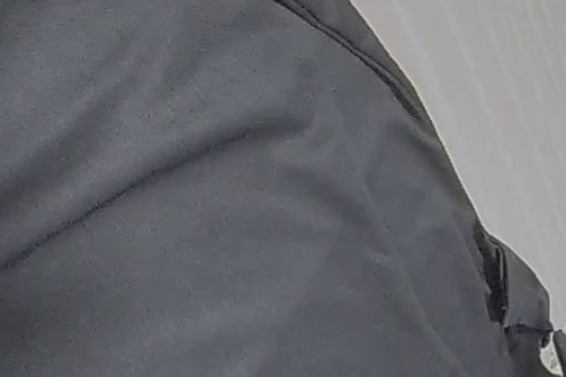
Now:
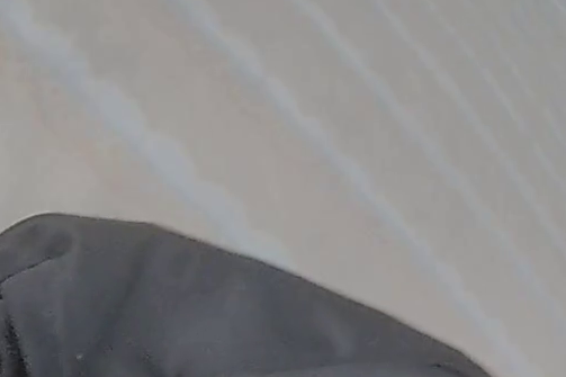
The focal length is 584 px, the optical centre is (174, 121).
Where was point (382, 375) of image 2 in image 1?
[364, 72]
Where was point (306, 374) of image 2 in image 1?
[316, 38]
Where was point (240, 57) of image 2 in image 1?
out of view
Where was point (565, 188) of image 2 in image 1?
[526, 63]
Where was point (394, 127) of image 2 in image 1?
out of view
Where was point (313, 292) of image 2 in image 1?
out of view
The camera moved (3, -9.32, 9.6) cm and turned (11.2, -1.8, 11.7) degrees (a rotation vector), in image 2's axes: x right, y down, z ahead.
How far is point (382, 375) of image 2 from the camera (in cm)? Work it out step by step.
Same point in image 1: (364, 72)
Lens distortion: too large to triangulate
Estimated depth ≈ 22.5 cm
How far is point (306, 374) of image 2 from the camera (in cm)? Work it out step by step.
Same point in image 1: (316, 38)
Lens distortion: too large to triangulate
Estimated depth ≈ 20.3 cm
